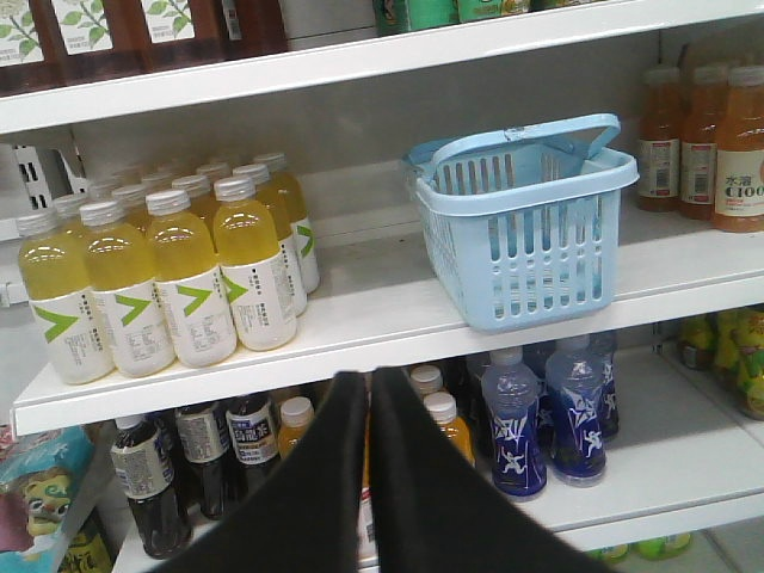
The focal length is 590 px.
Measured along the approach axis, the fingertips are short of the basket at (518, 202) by 15.8 in.
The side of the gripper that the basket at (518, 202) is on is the right.
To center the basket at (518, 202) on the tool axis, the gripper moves 5.5 in right and 2.8 in down.
